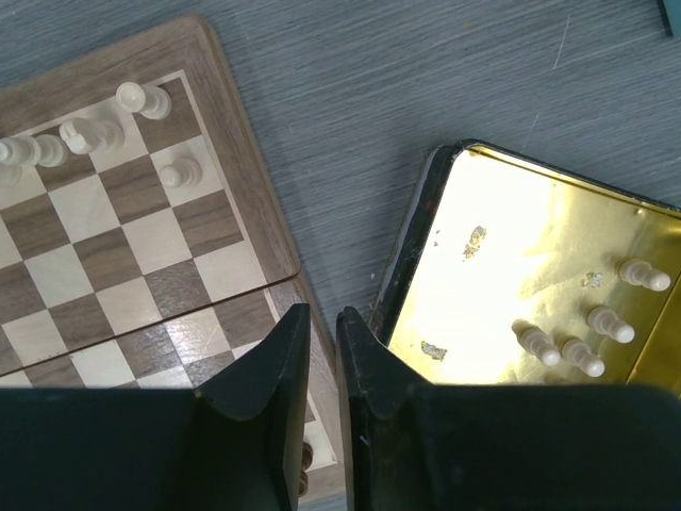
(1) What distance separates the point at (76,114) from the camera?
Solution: 236 mm
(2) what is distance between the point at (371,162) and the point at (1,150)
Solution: 182 mm
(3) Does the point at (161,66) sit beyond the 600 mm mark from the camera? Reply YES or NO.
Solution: NO
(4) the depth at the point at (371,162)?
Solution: 268 mm
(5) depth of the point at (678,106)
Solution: 263 mm
